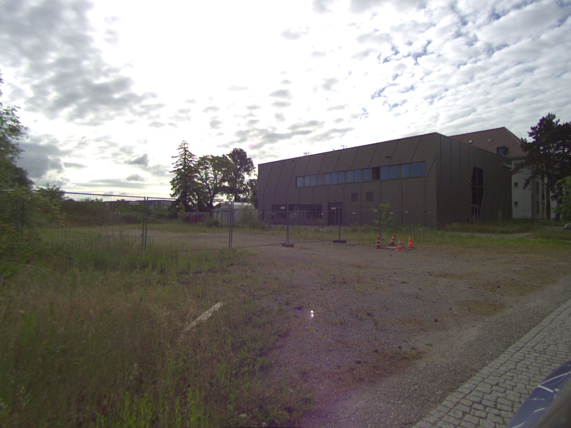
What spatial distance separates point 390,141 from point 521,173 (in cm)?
3892

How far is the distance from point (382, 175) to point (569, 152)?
33.5 meters

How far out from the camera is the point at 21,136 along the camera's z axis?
11.3 metres

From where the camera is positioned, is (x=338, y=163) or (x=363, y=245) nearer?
(x=363, y=245)

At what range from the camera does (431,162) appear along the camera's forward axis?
3914 cm

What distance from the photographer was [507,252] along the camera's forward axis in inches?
574

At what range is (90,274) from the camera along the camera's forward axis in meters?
6.98

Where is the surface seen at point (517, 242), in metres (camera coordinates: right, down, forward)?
(11.72, 1.40, 18.78)

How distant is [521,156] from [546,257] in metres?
64.9

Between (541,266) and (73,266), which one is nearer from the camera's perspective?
(73,266)

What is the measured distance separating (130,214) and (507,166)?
217 feet

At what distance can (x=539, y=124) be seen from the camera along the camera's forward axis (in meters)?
60.5

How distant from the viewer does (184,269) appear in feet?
30.0

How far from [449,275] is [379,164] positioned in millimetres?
35943

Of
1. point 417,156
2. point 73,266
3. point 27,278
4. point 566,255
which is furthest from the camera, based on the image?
point 417,156

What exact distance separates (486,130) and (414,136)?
4835 centimetres

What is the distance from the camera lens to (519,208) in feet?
222

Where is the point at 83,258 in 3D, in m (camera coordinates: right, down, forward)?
(-4.94, 1.04, 8.37)

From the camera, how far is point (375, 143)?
1732 inches

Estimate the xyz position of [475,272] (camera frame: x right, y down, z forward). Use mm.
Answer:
(4864, 1446, 9450)

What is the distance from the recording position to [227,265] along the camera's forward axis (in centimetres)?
989

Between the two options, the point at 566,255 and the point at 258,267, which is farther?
the point at 566,255

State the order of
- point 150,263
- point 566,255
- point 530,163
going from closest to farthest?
point 150,263
point 566,255
point 530,163
